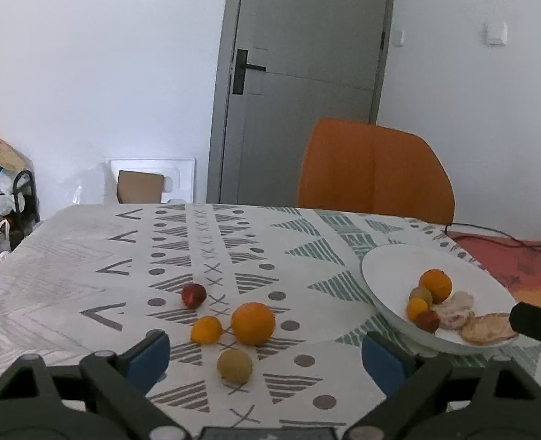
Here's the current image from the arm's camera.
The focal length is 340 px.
point <353, 12> farther than point <78, 230> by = 112 centimetres.
point <232, 125> farther than point <478, 87> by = 66 centimetres.
point <376, 76> farther than point <93, 313> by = 144 centimetres.
point <453, 21> distance from lens = 111 centimetres.
